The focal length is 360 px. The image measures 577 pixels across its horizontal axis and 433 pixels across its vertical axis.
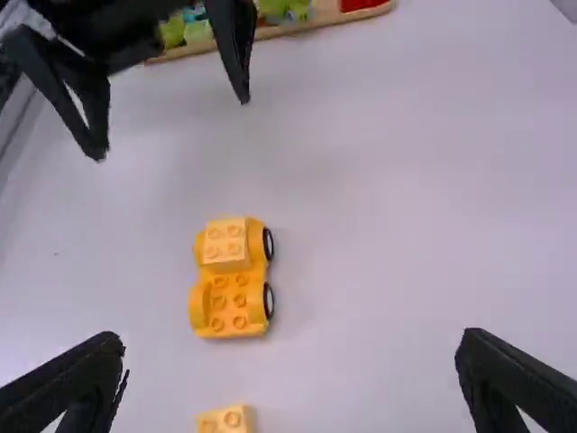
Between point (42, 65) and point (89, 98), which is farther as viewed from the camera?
point (89, 98)

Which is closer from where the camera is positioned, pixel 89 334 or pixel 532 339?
pixel 532 339

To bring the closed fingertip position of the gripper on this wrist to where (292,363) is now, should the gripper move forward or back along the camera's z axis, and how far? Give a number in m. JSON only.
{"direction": "forward", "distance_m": 0.157}

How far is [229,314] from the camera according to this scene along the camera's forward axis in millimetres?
256

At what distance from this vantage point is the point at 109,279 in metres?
0.317

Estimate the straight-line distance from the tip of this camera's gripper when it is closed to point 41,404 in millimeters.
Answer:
56

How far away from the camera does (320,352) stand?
253 mm

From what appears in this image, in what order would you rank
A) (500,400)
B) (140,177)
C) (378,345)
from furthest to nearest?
(140,177) → (378,345) → (500,400)

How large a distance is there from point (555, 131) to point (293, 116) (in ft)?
0.824

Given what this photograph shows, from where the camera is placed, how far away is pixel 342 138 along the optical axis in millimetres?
359

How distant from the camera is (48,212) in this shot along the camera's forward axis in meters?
0.377

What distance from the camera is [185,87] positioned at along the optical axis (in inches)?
17.90

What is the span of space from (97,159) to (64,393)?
178mm

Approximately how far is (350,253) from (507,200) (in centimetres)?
13.8

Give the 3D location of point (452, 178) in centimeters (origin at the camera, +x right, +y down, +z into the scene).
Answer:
(14.4, -3.8, 31.2)

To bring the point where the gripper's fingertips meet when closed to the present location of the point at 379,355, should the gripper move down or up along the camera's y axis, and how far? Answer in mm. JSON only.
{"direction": "down", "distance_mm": 59}

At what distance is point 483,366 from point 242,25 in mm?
222

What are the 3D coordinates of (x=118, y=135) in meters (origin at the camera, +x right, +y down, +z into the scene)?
(-0.207, -0.103, 0.425)

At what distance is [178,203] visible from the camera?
1.151 feet

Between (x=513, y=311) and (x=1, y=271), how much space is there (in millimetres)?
452

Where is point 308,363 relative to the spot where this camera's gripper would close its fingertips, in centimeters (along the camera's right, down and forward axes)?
(1.3, 6.7, 15.5)

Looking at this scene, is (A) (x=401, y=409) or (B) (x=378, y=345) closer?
(A) (x=401, y=409)

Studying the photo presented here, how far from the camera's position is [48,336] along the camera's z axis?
29.7 cm

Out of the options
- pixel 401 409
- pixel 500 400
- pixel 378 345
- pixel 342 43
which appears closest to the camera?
pixel 500 400

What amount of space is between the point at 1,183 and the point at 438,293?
1.578 feet

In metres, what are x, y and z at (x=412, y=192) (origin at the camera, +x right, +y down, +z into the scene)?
(0.108, -0.025, 0.311)

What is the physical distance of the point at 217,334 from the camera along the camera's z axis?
253mm
